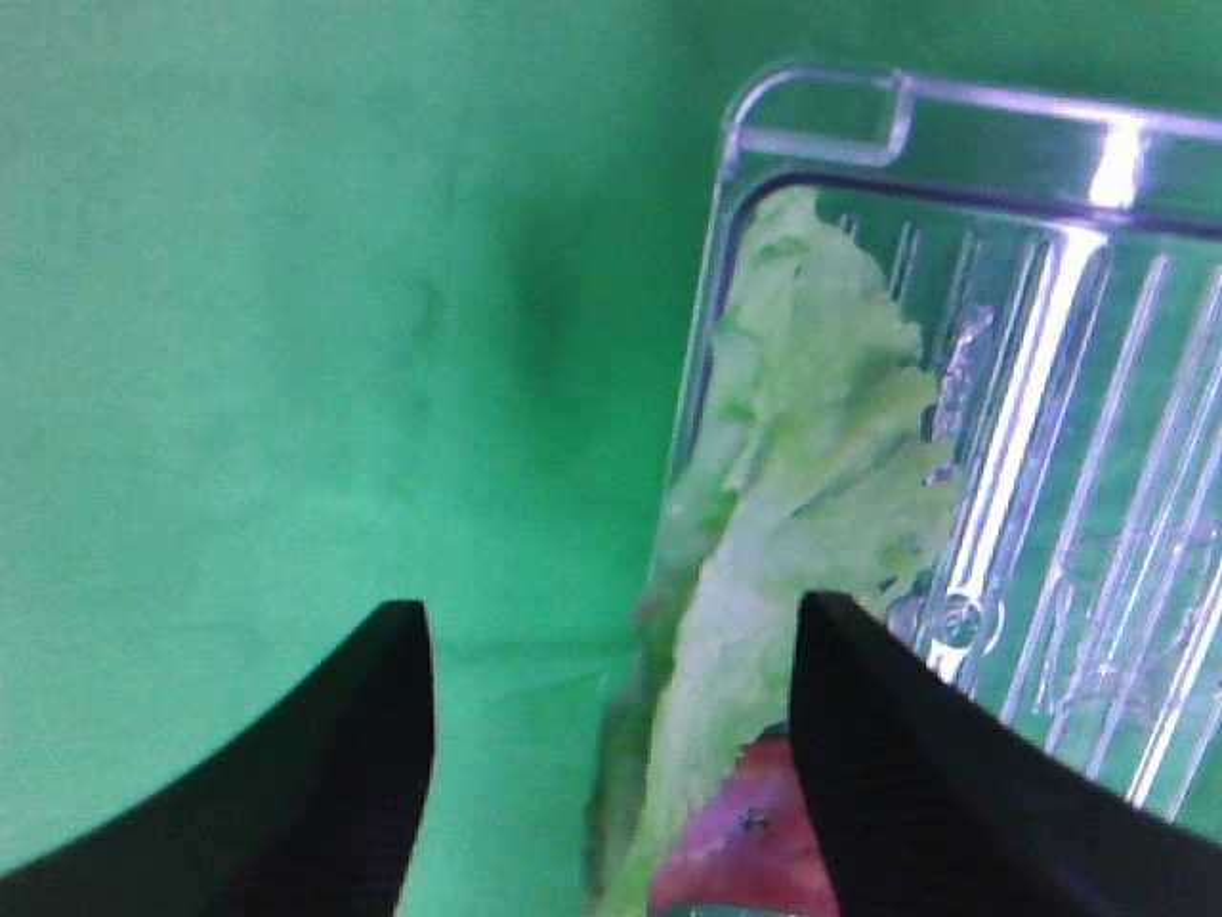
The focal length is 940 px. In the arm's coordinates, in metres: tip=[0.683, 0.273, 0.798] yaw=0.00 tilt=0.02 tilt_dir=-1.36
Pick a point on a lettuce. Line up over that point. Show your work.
Lettuce: pixel (799, 495)
Spot straight below the gripper: (601, 457)
Gap right in the image ≈ 0.036 m
Gap up in the image ≈ 0.000 m
Image right, in the arm's axes = (cos(yaw), sin(yaw)) = (cos(0.00), sin(0.00)) = (1.000, 0.000)
Image up, in the arm's axes = (-sin(yaw), cos(yaw)) = (0.000, 1.000)
Move = gap right × image right + gap up × image up = 0.036 × (1.000, 0.000) + 0.000 × (0.000, 1.000) = (0.036, 0.000) m
Goal = tip + move = (0.683, 0.273) + (0.036, 0.000) = (0.719, 0.273) m
Length of the move = √(0.036² + 0.000²) = 0.036 m
Lined up already (within 0.02 m)? 0.036 ≥ 0.02, so no
